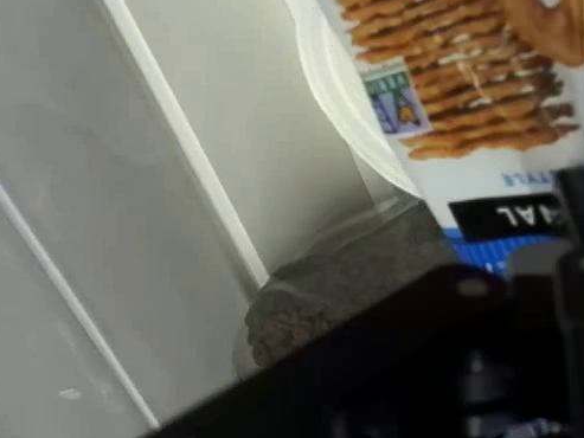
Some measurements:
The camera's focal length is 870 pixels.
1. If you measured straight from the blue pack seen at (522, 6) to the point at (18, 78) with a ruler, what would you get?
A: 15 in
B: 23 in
A
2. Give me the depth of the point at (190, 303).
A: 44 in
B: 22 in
B
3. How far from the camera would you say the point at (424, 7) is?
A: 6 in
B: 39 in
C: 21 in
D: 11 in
A
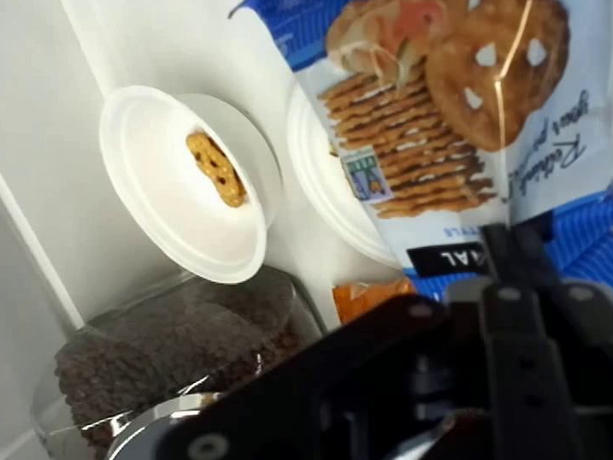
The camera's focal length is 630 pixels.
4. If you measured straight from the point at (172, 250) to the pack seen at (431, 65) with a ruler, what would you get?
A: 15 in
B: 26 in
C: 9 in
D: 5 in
A
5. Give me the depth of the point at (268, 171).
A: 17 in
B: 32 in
A
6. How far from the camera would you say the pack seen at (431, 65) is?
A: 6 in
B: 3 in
A
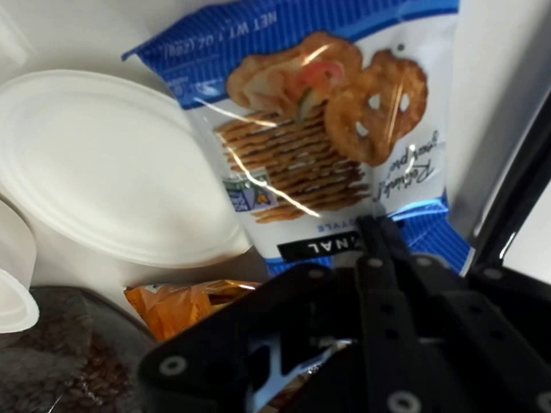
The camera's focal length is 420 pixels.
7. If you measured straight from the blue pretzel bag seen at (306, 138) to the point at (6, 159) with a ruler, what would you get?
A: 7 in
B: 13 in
A
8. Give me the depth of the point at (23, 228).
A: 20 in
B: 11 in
B
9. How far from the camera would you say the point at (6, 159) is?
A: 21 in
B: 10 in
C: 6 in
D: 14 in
B
